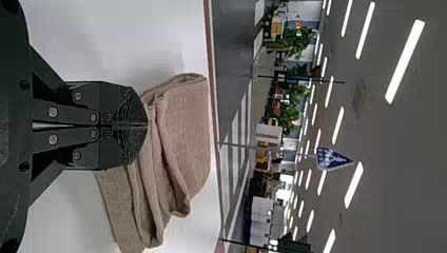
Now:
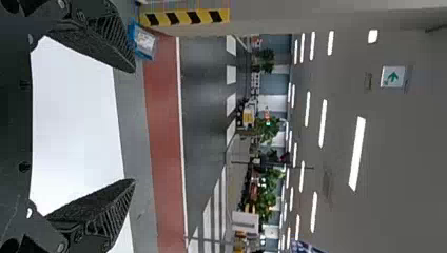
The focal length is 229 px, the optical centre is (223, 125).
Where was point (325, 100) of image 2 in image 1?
[372, 3]
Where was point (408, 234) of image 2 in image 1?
[444, 143]
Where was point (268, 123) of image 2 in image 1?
[298, 34]
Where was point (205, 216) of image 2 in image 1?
[233, 125]
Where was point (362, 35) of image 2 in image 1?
out of view
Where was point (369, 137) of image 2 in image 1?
[424, 43]
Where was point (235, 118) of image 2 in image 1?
[263, 28]
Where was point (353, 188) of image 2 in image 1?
[389, 100]
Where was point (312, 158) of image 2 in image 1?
[344, 72]
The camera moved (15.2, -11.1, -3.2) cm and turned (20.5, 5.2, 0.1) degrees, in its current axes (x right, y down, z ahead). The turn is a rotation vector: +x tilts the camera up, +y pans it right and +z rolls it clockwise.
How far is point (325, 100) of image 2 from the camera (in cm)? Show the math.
Same point in image 1: (372, 3)
Lens distortion: small
Without the rotation = (372, 3) rotated by (-20.5, -5.2, -0.1) degrees = (330, 98)
Parallax in x = 330 − 325 = 5 px, too small to triangulate
Depth by eye ≈ 609.8 cm
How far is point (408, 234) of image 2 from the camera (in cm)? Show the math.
Same point in image 1: (444, 143)
Lens distortion: small
Without the rotation = (444, 143) rotated by (-20.5, -5.2, -0.1) degrees = (425, 226)
Parallax in x = 425 − 408 = 17 px
Pixels from centre = 425 − 223 = 202 px
Depth = (focal length × move right − pixels from centre × move ahead) ÷ parallax = (229 × 15.2 − 202 × (-3.2)) ÷ 17 = (3480.8 − (-646.4)) ÷ 17 = 4127.2 ÷ 17 = 242.8 cm
